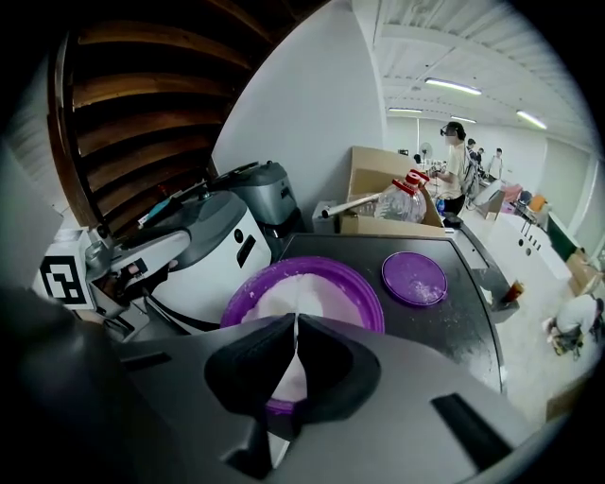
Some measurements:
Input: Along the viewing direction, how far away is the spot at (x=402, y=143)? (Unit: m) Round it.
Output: around 3.90 m
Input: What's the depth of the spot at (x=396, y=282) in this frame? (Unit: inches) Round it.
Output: around 11 in
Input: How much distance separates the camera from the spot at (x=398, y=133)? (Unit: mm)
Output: around 3718 mm
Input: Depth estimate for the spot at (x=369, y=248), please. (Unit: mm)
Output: around 408 mm
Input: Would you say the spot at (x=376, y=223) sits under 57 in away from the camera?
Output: yes
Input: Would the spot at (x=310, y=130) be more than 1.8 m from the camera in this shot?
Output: no
